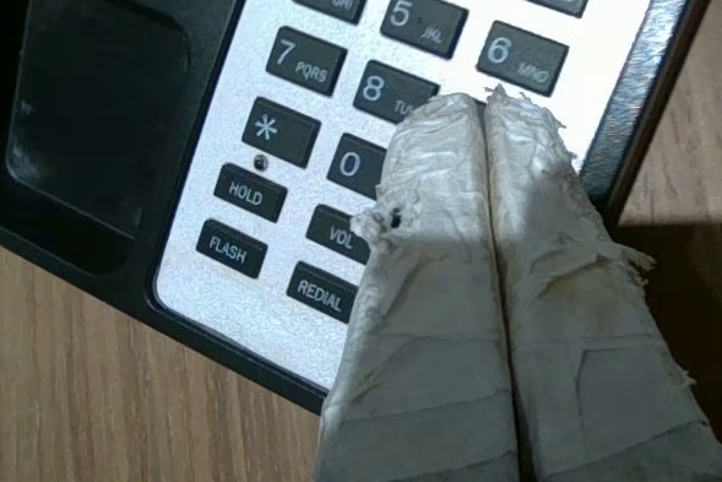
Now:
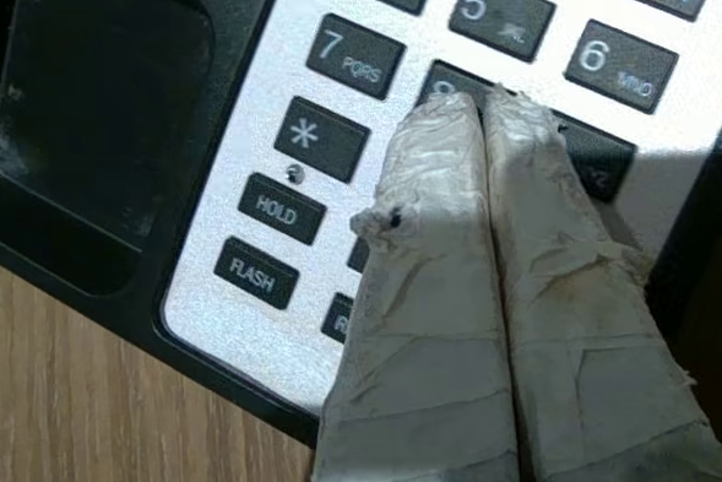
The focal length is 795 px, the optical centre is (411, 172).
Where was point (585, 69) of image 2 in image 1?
[492, 61]
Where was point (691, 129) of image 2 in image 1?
[582, 107]
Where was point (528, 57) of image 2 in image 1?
[447, 54]
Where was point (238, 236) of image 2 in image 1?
[215, 217]
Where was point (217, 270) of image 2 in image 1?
[199, 248]
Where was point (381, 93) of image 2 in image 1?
[329, 91]
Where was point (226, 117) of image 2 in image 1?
[201, 117]
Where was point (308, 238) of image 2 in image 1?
[273, 216]
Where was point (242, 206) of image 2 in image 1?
[217, 192]
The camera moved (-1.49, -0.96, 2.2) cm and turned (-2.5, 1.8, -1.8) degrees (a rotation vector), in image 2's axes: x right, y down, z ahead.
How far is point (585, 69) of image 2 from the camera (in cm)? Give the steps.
In image 1: (492, 61)
Lens distortion: small
Without the rotation = (492, 61) rotated by (2.5, -1.8, 1.8) degrees = (471, 28)
Disparity in x = 471 - 585 = -114 px
Pixels from centre = 471 - 411 = 60 px
Depth = (focal length * move right - pixels from centre * move ahead) / disparity = (795 * (-1.49) - 60 * 2.2) / (-114) = (-1184.55 - 132) / (-114) = -1316.55 / (-114) = 11.5 cm
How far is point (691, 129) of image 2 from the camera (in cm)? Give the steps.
In image 1: (582, 107)
Lens distortion: small
Without the rotation = (582, 107) rotated by (2.5, -1.8, 1.8) degrees = (559, 77)
Disparity in x = 559 - 691 = -132 px
Pixels from centre = 559 - 411 = 148 px
Depth = (focal length * move right - pixels from centre * move ahead) / disparity = (795 * (-1.49) - 148 * 2.2) / (-132) = (-1184.55 - 325.6) / (-132) = -1510.15 / (-132) = 11.4 cm
